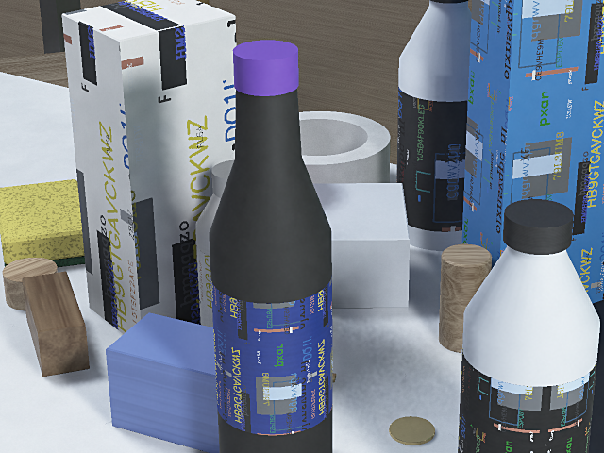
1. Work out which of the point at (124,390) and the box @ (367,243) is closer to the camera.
The point at (124,390)
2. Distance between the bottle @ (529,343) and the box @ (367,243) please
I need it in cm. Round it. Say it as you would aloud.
Twenty-seven centimetres
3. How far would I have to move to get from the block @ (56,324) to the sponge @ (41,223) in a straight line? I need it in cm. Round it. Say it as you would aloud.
Sixteen centimetres
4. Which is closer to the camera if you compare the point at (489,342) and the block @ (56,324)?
The point at (489,342)
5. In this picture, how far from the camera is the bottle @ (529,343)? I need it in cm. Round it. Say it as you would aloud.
Fifty-eight centimetres
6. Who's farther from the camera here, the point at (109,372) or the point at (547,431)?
The point at (109,372)
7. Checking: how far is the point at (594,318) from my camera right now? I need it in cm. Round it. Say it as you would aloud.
Fifty-nine centimetres
